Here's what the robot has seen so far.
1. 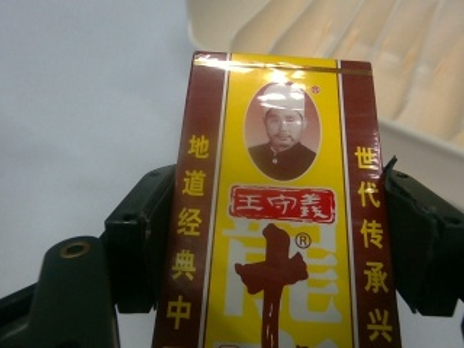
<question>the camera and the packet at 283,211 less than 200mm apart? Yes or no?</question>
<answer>yes</answer>
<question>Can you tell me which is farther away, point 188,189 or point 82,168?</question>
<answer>point 82,168</answer>
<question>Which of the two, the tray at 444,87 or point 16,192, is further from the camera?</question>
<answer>the tray at 444,87</answer>
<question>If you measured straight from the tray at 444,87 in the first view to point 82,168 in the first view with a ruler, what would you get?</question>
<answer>~256mm</answer>
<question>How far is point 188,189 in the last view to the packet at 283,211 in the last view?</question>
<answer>~23mm</answer>
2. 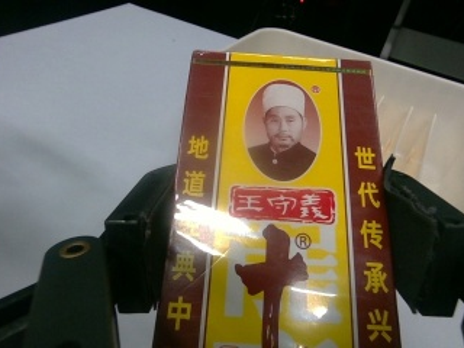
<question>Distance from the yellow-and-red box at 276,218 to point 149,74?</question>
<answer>~402mm</answer>
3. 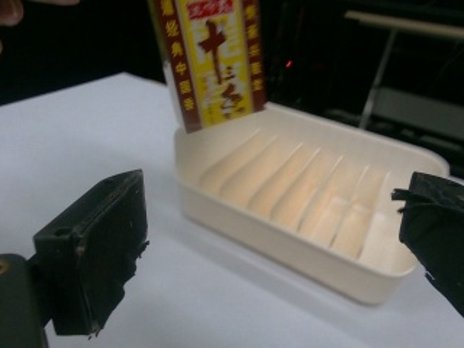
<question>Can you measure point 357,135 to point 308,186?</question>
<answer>~78mm</answer>
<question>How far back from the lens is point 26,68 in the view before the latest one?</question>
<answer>~412mm</answer>
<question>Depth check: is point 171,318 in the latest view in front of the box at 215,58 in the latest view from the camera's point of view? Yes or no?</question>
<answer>no</answer>
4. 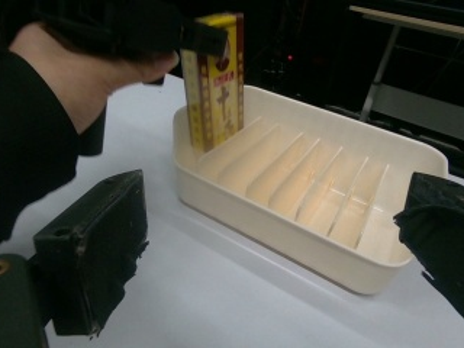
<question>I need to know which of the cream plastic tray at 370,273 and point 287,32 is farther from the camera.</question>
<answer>point 287,32</answer>
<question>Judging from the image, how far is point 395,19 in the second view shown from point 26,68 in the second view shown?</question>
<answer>~1625mm</answer>
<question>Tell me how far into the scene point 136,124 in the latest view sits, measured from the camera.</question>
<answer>~461mm</answer>
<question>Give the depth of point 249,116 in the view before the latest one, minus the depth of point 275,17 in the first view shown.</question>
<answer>181mm</answer>
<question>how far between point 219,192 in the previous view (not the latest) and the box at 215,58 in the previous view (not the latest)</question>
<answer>~128mm</answer>
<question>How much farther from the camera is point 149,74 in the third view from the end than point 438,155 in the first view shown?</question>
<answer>270mm</answer>
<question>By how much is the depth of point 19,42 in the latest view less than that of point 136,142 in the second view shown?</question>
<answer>143mm</answer>
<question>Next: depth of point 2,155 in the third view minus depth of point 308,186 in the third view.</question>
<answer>~84mm</answer>
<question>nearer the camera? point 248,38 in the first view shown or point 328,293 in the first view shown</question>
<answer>point 328,293 in the first view shown</answer>
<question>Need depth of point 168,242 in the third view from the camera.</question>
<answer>~304mm</answer>
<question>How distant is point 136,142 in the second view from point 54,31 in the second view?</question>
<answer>~326mm</answer>
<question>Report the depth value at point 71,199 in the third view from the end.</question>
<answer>~264mm</answer>
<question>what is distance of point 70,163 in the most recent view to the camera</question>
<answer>~196mm</answer>
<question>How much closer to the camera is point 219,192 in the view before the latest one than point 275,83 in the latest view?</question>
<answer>1723mm</answer>
